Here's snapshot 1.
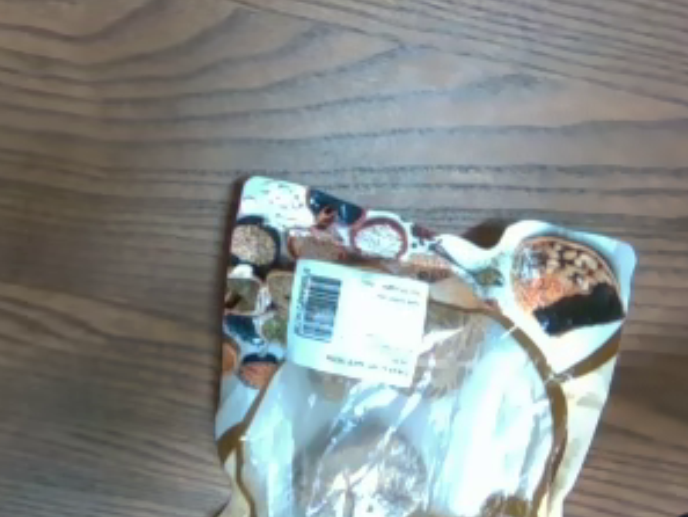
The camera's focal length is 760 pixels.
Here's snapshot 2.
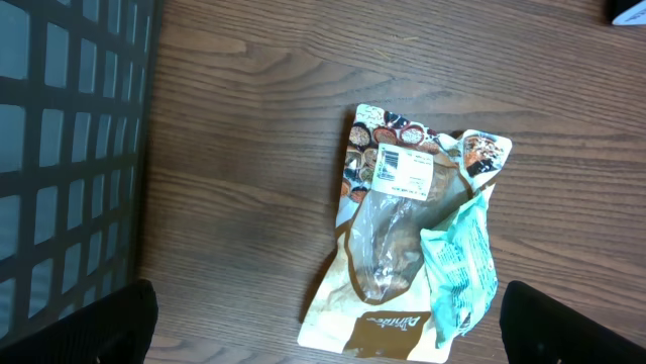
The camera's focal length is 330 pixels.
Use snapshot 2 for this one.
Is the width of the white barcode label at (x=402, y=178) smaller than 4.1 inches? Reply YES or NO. YES
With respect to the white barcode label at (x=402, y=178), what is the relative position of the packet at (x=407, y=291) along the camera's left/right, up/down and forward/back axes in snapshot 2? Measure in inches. right: 0.4, then down: 4.0, then forward: 0.7
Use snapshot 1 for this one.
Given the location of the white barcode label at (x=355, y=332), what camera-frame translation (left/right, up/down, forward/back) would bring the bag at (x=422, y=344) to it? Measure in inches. left: 1.0, then up: 0.2, then back: 0.1
